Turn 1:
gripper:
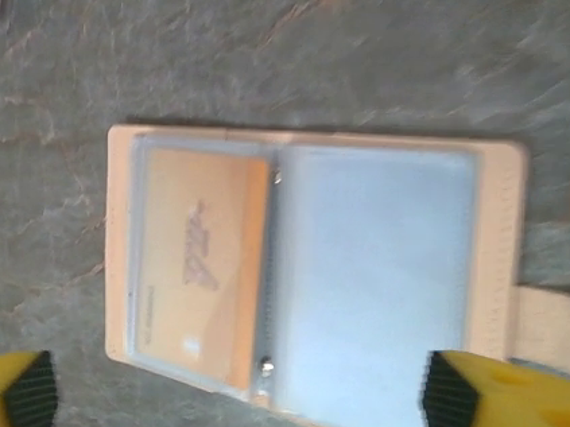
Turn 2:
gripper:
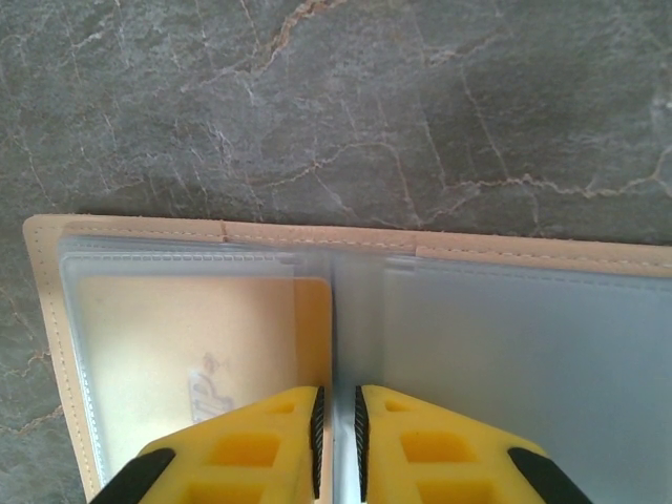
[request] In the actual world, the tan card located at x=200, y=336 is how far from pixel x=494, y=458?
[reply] 6.5 centimetres
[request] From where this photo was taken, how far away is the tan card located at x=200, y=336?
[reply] 9.3 centimetres
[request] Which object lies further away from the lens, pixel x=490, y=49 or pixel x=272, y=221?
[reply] Pixel x=272, y=221
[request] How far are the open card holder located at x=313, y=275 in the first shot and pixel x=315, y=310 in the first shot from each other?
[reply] 1.2 centimetres
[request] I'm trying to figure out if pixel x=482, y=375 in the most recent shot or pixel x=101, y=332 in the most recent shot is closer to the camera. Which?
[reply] Pixel x=482, y=375 in the most recent shot
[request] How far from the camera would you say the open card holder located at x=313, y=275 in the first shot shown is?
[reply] 18.4 centimetres
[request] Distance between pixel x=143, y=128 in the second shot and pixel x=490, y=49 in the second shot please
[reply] 7.7 centimetres
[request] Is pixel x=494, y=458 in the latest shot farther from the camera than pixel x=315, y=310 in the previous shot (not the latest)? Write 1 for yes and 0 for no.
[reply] 0
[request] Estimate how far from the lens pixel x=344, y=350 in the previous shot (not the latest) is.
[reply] 18.2 centimetres
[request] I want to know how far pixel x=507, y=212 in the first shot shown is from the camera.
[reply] 15.6 centimetres
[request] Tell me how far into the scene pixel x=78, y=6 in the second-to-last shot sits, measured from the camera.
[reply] 23.0 centimetres
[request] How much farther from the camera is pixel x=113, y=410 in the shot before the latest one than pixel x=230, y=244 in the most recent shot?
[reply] 15.3 centimetres
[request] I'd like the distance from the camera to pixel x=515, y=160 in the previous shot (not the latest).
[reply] 15.6 centimetres
